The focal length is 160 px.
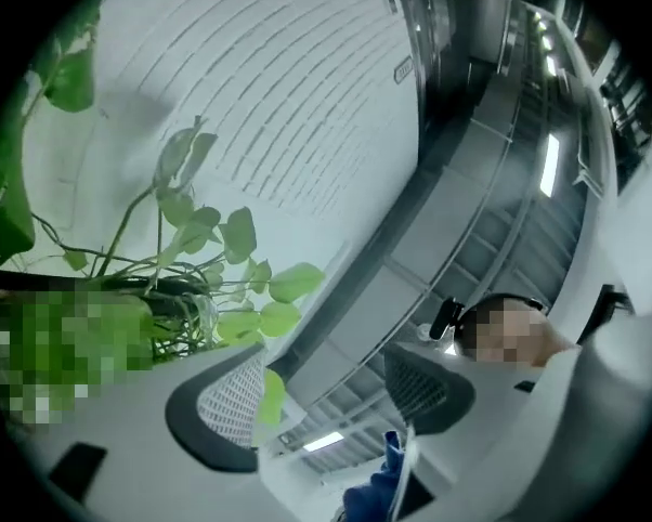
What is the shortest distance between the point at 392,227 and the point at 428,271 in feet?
2.698

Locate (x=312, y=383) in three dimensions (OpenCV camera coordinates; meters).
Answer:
(-0.223, 1.978, 2.239)

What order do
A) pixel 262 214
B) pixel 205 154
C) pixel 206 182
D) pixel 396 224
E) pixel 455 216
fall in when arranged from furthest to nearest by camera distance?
1. pixel 396 224
2. pixel 455 216
3. pixel 262 214
4. pixel 206 182
5. pixel 205 154

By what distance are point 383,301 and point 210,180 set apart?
1.922 meters

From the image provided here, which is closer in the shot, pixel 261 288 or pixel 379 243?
pixel 261 288

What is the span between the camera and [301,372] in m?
2.334

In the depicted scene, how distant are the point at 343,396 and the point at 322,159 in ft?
10.349

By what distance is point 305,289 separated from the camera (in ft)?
1.281

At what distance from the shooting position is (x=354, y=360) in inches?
76.95

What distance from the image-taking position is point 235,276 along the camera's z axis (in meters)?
0.786

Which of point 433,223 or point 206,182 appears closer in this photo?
point 206,182

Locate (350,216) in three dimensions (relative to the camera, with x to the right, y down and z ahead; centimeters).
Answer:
(21.3, -39.6, 139.9)

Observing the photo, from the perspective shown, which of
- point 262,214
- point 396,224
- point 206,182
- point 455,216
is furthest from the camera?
point 396,224

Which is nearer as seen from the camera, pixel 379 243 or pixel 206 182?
pixel 206 182

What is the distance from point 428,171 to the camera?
1.973 metres

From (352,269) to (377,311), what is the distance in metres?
0.752

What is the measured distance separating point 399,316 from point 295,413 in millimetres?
2676

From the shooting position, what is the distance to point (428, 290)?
64.78 inches

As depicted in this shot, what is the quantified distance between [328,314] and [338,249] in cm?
130.1

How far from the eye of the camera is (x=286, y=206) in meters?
0.806

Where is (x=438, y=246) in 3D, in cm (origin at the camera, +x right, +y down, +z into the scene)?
(126.4, -17.3, 163.0)

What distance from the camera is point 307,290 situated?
0.388 m

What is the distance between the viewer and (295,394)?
7.797 ft
